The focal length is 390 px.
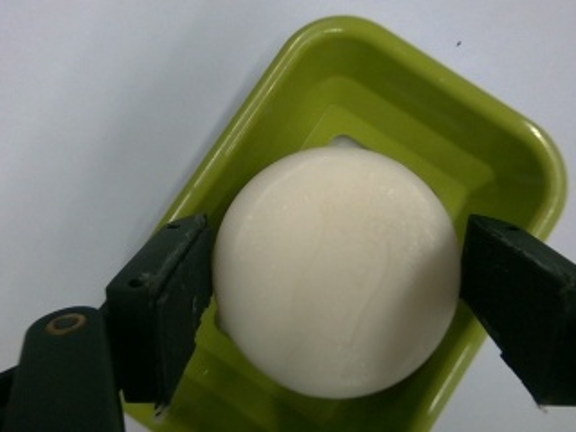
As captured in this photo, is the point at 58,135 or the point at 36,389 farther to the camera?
the point at 58,135

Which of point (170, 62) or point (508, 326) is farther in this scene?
point (170, 62)

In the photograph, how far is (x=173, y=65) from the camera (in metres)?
0.16

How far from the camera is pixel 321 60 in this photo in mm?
129

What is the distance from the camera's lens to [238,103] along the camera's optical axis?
0.16 meters

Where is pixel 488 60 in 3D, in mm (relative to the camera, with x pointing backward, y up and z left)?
(-153, 63, -81)

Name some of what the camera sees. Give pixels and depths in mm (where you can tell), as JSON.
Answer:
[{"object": "lime-green dish", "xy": [497, 135], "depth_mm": 120}, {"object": "round white soap bar", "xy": [335, 270]}]

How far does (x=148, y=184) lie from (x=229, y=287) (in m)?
0.08

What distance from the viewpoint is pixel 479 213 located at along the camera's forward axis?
5.23 inches

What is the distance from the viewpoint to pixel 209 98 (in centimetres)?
15.7

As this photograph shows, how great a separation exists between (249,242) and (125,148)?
0.309 ft

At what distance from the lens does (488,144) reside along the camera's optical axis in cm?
12.4

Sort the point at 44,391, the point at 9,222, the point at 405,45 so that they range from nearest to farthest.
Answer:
the point at 44,391, the point at 405,45, the point at 9,222

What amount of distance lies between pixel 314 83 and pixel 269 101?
0.02 metres

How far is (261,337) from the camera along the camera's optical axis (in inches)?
3.34

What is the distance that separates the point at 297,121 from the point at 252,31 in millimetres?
50

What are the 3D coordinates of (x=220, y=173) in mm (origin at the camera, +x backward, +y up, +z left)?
(-117, 13, 20)

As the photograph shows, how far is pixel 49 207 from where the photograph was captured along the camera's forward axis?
6.05 inches
